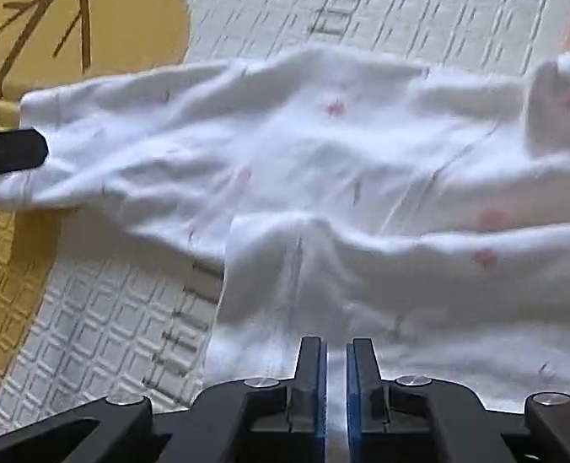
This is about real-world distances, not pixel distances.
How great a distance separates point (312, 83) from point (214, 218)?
0.073m

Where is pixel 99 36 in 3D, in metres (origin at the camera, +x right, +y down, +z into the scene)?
(-0.116, -0.118, 0.365)

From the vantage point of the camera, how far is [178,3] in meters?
0.340

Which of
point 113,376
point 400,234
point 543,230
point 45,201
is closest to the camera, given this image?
point 543,230

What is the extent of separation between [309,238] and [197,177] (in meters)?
0.074

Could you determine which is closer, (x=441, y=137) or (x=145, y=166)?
(x=441, y=137)

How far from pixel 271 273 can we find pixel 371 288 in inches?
1.39

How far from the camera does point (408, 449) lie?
0.092m

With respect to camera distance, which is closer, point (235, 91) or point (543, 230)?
point (543, 230)

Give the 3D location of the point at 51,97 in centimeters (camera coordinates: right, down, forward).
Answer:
(-13.2, -7.4, 33.2)

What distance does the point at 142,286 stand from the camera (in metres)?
0.276

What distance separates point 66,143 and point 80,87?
0.036m

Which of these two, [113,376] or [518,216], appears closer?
[518,216]

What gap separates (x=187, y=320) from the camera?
10.24 inches

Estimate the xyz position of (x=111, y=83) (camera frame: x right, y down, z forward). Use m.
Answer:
(-0.092, -0.077, 0.319)

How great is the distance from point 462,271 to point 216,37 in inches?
7.37

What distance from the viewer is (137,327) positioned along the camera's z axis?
269 mm

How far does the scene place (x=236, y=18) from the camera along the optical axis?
314 mm

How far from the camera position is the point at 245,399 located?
93 millimetres

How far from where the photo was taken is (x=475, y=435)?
7.8 centimetres

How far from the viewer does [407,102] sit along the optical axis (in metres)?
0.248

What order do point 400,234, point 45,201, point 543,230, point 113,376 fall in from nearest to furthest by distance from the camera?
point 543,230 → point 400,234 → point 113,376 → point 45,201

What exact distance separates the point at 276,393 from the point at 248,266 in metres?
0.125
